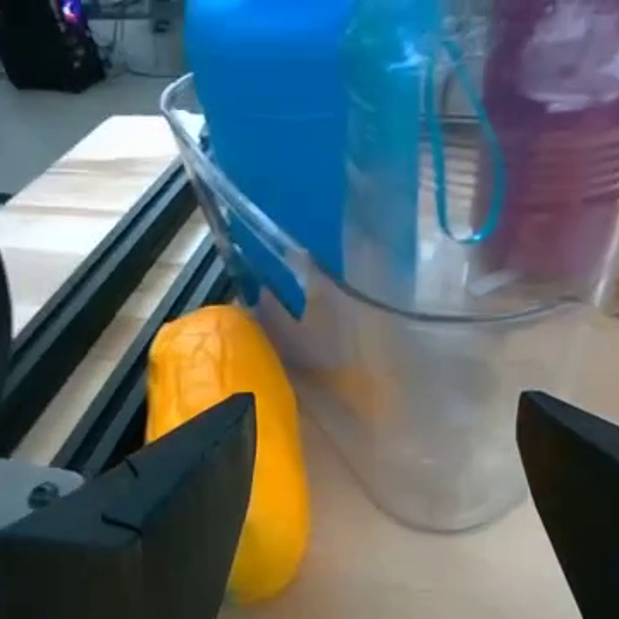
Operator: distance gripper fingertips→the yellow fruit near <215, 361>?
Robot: 3.4 inches.
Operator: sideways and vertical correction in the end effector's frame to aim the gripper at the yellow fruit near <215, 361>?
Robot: 2.0 inches to the left and 0.8 inches down.
